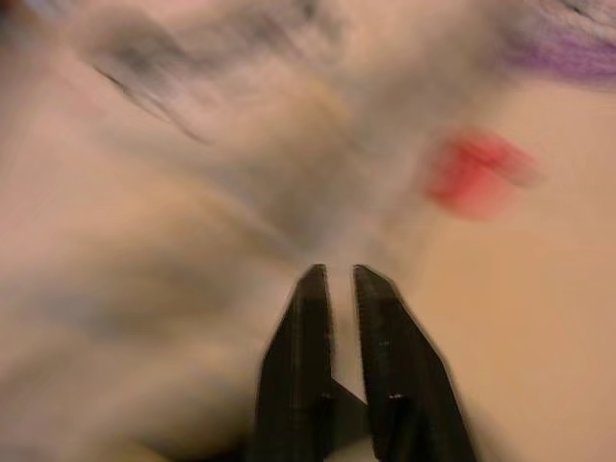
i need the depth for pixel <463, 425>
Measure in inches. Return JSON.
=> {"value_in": 2.6}
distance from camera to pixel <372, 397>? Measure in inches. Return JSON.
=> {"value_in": 2.9}
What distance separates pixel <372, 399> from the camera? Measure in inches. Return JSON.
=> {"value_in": 2.9}
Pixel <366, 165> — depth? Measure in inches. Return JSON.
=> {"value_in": 9.6}
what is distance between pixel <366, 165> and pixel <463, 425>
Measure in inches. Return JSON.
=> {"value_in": 7.6}
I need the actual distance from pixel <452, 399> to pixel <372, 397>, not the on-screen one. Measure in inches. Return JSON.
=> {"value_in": 0.6}
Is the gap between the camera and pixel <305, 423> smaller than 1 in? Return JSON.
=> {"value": false}
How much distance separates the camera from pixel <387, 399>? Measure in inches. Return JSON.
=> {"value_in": 2.7}
